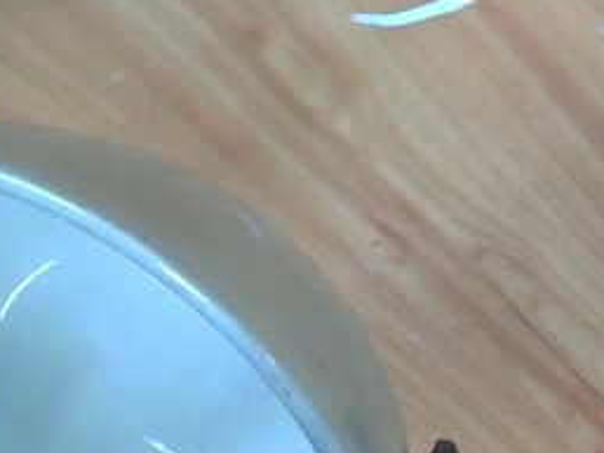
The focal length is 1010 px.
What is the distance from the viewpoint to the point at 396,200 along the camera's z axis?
0.308 m

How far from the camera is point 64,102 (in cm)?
30.8

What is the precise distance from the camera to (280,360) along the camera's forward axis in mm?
99

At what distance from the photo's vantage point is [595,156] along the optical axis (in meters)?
0.299

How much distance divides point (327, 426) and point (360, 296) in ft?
0.718

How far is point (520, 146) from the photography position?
300mm

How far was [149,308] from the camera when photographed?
0.160 m

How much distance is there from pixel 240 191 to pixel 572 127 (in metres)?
0.101

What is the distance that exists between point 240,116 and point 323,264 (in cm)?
5.1

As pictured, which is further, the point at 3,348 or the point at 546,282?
the point at 546,282

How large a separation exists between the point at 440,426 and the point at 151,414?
0.597ft

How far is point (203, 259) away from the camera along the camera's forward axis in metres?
0.107

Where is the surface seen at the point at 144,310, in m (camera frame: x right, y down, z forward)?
(-0.024, 0.013, 0.160)

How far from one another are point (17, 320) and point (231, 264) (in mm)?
65

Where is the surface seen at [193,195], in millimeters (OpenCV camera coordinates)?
(-13, -4, 128)

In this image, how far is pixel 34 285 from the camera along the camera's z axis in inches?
6.33

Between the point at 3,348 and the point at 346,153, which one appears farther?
the point at 346,153

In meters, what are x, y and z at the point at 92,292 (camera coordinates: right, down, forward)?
(-0.032, 0.010, 0.160)

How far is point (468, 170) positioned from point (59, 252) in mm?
171

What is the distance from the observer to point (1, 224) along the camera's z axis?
5.97 inches
